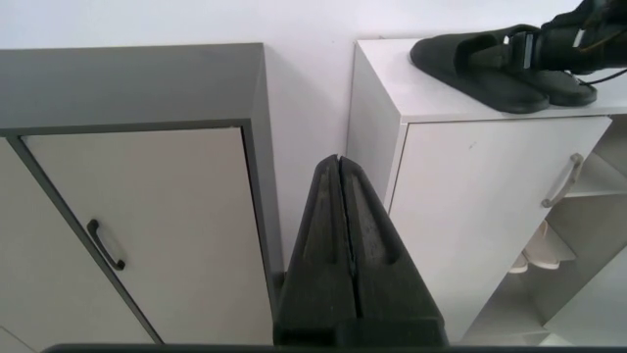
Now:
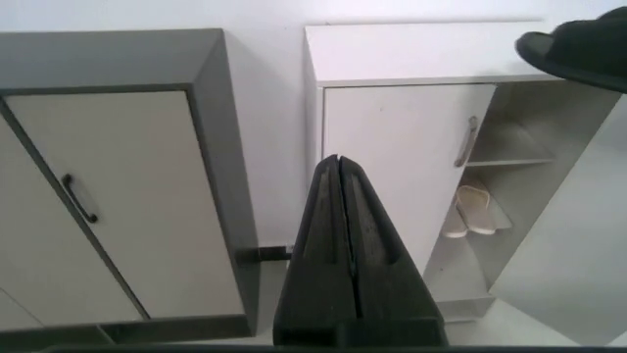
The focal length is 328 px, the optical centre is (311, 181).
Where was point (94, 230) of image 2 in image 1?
[120, 277]
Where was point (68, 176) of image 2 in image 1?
[94, 222]
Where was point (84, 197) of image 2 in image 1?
[111, 243]
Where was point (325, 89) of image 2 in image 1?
[410, 125]
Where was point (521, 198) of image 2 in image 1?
[591, 230]
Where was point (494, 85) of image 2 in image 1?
[609, 118]
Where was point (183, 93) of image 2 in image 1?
[238, 130]
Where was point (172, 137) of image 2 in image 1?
[220, 180]
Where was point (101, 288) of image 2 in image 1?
[123, 332]
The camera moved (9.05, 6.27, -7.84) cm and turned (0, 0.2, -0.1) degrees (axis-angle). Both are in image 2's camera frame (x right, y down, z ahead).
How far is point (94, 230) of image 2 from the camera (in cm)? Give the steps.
In image 1: (120, 277)
Lens distortion: small
Without the rotation = (120, 277) rotated by (0, -0.2, 0.1) degrees = (118, 277)
Disparity in y = 277 − 230 = 47 px
Pixels from centre = 277 − 181 = 96 px
Depth = (focal length × move down − pixels from centre × move ahead) ÷ disparity = (328 × 6.27 − 96 × (-7.84)) ÷ 47 = (2056.56 − (-752.64)) ÷ 47 = 2809.2 ÷ 47 = 59.8 cm
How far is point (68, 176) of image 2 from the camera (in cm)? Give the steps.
In image 1: (94, 222)
Lens distortion: small
Without the rotation = (94, 222) rotated by (0, -0.2, 0.1) degrees = (92, 222)
Disparity in y = 222 − 176 = 46 px
Pixels from centre = 222 − 181 = 41 px
Depth = (focal length × move down − pixels from centre × move ahead) ÷ disparity = (328 × 6.27 − 41 × (-7.84)) ÷ 46 = (2056.56 − (-321.44)) ÷ 46 = 2378 ÷ 46 = 51.7 cm
